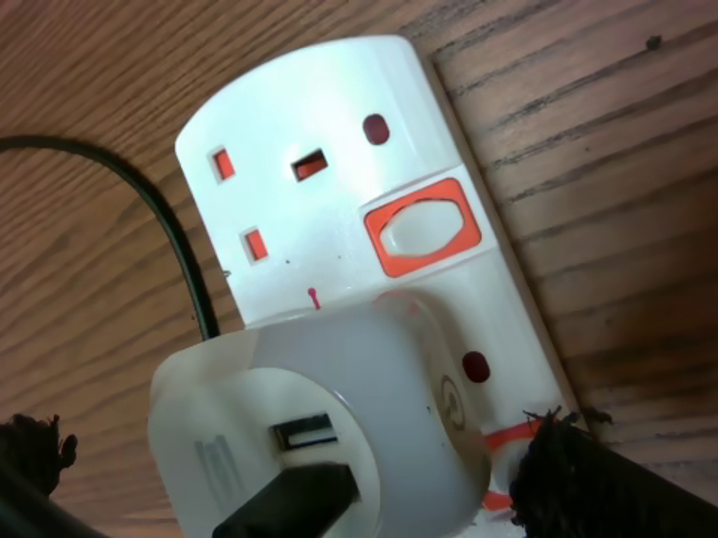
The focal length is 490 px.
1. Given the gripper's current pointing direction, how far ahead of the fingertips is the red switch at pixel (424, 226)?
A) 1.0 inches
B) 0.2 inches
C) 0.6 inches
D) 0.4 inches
A
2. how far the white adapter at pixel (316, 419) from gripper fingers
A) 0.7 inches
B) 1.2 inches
A
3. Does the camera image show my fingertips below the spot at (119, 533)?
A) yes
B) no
B
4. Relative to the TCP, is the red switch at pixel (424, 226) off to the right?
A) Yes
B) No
A
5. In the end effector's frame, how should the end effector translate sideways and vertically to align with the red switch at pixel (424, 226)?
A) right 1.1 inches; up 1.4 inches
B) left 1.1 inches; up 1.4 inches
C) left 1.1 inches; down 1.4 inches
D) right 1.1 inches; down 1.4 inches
A
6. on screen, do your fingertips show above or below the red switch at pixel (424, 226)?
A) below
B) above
A
